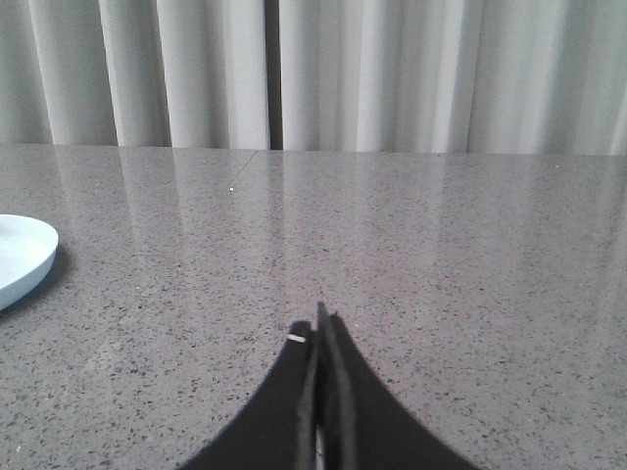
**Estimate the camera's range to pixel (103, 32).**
69.6 cm

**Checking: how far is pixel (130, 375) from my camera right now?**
25.8 cm

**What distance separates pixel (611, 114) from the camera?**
69.0 cm

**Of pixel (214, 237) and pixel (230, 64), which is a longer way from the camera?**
pixel (230, 64)

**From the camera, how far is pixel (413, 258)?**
38.9 cm

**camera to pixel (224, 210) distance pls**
49.2 cm

